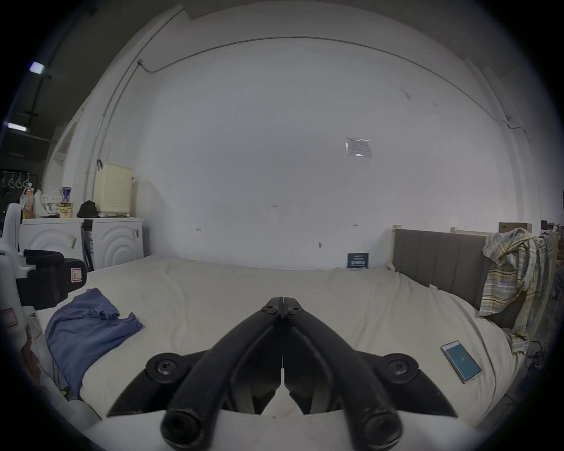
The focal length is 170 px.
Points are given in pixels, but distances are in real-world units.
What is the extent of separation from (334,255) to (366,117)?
4.108ft

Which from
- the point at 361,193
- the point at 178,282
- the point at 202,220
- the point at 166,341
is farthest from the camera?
the point at 202,220

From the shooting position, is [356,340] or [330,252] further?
[330,252]

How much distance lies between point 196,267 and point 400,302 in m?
1.208

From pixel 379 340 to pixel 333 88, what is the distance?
1.837m

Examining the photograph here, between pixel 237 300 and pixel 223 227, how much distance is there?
0.754 meters

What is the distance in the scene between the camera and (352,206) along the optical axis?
1.204 m

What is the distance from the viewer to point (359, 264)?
1.198 metres

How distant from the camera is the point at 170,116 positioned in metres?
1.304

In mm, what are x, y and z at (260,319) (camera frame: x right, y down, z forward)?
(-11, 50, 81)

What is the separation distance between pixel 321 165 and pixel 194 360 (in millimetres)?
1325

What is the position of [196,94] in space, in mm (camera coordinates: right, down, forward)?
(-913, -1414, 1272)

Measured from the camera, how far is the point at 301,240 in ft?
4.044

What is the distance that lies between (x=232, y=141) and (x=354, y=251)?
1.331m

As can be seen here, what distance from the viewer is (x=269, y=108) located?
1.227 meters

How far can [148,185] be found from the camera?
1342 millimetres

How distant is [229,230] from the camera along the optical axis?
1272mm

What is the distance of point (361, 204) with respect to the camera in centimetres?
119.9

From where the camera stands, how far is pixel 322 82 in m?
1.180

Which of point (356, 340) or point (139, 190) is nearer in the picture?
point (356, 340)

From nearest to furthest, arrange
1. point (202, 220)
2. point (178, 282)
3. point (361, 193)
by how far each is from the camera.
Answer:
point (178, 282) < point (361, 193) < point (202, 220)

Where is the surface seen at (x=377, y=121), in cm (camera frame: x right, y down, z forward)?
(86.0, -93.8, 116.2)

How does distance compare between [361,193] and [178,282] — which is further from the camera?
[361,193]
